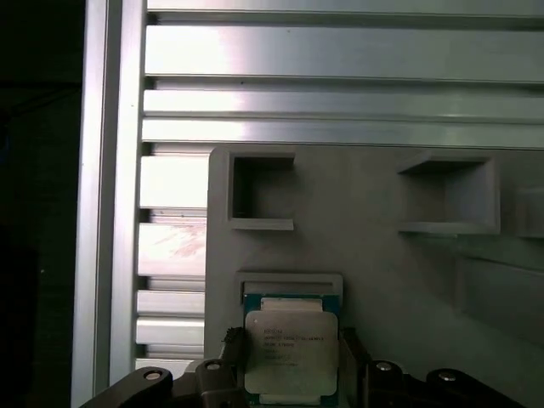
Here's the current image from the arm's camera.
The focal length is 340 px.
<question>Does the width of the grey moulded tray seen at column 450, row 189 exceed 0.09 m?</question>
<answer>No</answer>
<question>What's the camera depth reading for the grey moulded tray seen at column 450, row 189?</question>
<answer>0.18 m</answer>
